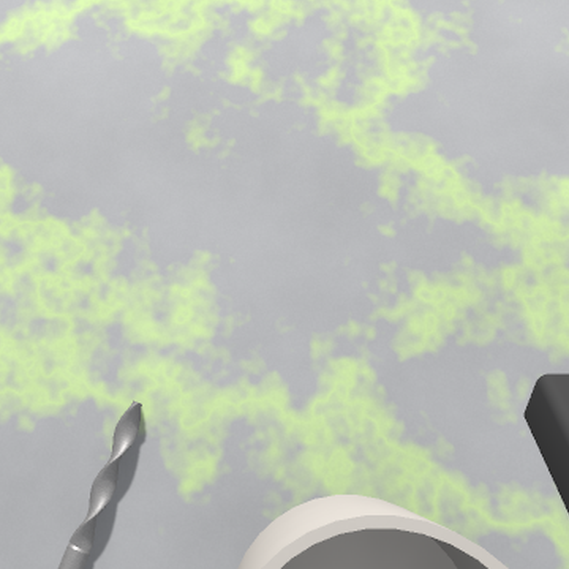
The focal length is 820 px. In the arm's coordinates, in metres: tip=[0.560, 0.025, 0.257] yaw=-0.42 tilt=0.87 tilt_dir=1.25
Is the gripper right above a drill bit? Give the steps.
Drill bit: at (101, 489)
Spot straight below the gripper: (243, 418)
Offset right in the image ≈ -0.047 m
Offset up in the image ≈ -0.024 m
Image right, in the arm's axes = (cos(yaw), sin(yaw)) = (cos(-0.42), sin(-0.42)) = (0.913, -0.408)
Image up, in the arm's axes = (-sin(yaw), cos(yaw)) = (0.408, 0.913)
Move = offset right × image right + offset up × image up = -0.047 × (0.913, -0.408) + (-0.024) × (0.408, 0.913) = (-0.053, -0.003) m
New position = tip + move = (0.560, 0.025) + (-0.053, -0.003) = (0.507, 0.022) m
Length of the move = √((-0.053)² + (-0.003)²) = 0.053 m
Lined up (within 0.02 m)? 0.053 ≥ 0.02, so no
